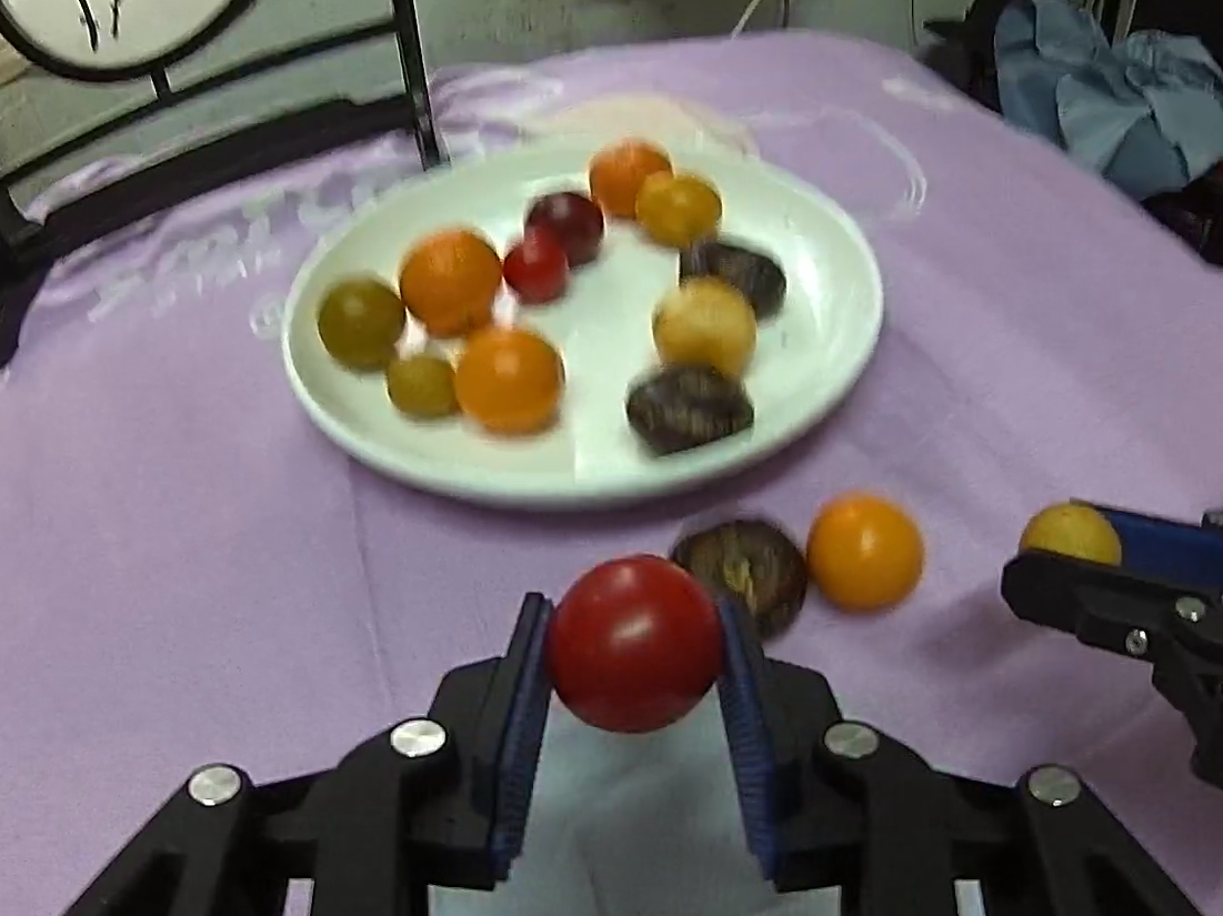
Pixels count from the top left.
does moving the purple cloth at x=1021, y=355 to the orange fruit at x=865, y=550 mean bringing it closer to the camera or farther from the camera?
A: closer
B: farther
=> A
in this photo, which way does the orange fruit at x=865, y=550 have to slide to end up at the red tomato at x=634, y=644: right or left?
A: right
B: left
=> B
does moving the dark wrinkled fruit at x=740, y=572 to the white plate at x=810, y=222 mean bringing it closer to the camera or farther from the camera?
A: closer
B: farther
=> B
